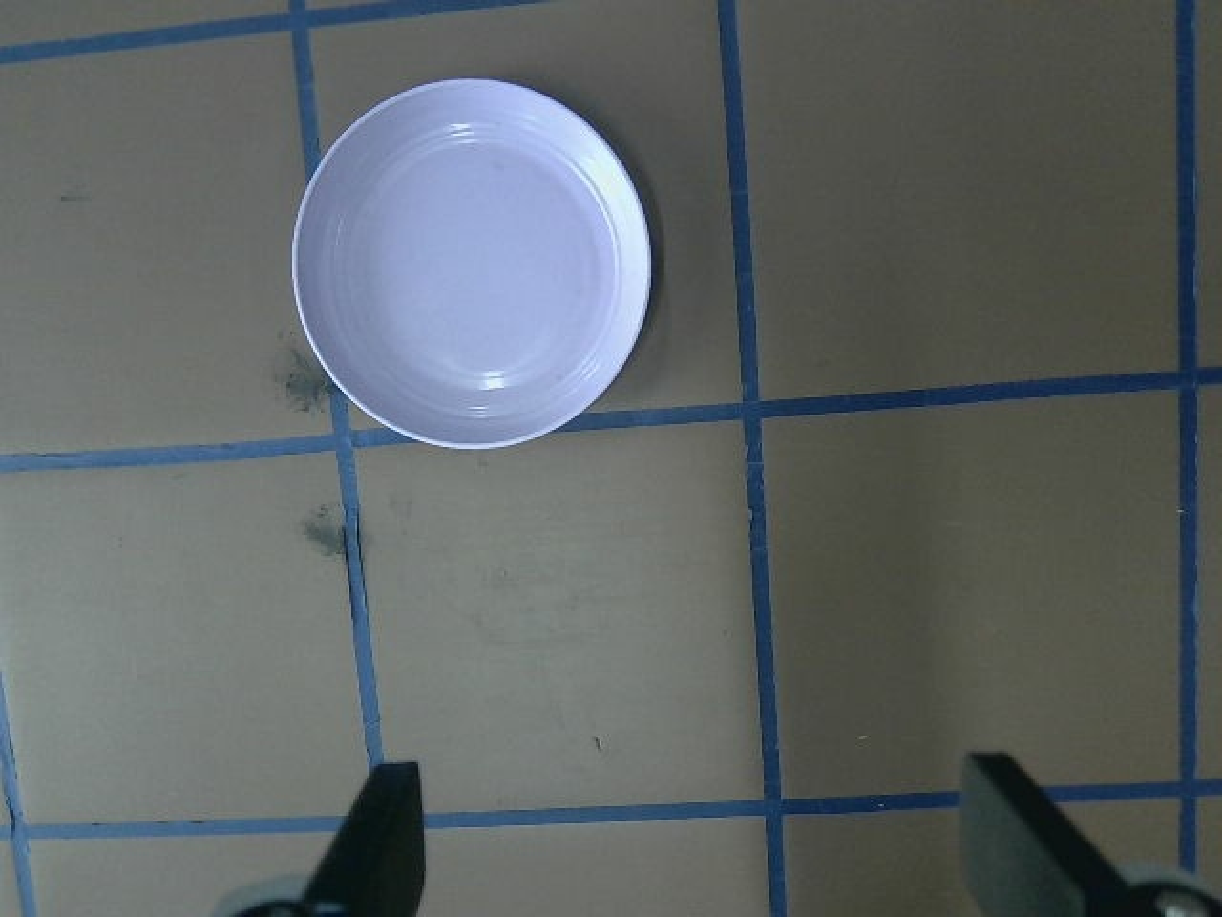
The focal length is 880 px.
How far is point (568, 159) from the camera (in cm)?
48.6
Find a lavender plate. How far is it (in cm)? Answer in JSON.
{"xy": [472, 260], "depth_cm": 50.3}
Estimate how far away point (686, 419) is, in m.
0.51
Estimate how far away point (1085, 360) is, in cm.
49.0
